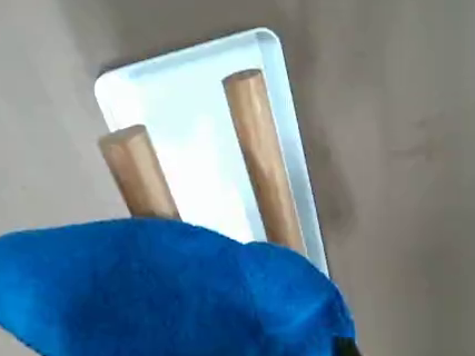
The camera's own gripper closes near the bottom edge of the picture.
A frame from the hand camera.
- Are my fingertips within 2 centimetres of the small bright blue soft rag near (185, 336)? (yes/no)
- No
